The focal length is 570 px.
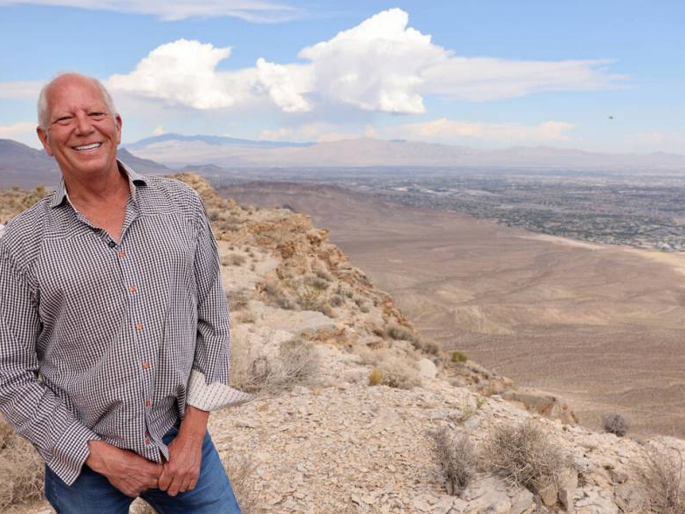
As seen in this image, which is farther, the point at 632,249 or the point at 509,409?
the point at 632,249

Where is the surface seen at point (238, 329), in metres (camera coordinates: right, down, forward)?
(-1.59, 1.12, 8.80)

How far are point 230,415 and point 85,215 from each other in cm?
384

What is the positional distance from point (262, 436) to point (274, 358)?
210cm

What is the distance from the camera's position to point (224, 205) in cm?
2284

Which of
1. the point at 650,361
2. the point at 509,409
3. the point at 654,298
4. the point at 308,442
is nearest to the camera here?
the point at 308,442

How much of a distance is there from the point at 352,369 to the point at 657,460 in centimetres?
365

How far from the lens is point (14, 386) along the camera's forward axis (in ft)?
5.26

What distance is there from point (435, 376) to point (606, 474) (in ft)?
18.8

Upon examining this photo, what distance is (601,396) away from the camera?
17.8 metres

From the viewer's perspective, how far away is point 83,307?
63.5 inches

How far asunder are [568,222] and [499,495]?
78.7m

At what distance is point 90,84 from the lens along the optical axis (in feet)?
5.50

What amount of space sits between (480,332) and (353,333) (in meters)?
17.6

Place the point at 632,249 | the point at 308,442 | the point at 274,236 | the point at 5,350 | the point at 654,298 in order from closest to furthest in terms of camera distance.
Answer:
the point at 5,350 < the point at 308,442 < the point at 274,236 < the point at 654,298 < the point at 632,249

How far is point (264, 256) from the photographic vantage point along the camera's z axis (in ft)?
53.6

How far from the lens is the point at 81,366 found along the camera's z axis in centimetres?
168

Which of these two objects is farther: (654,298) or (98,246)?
(654,298)

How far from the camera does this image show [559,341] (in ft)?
81.7

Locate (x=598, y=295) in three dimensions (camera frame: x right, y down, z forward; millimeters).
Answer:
(16196, 2438, 35219)

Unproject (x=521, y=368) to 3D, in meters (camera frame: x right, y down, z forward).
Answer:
(6.64, 4.15, 20.75)

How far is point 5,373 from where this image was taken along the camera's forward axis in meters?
1.60
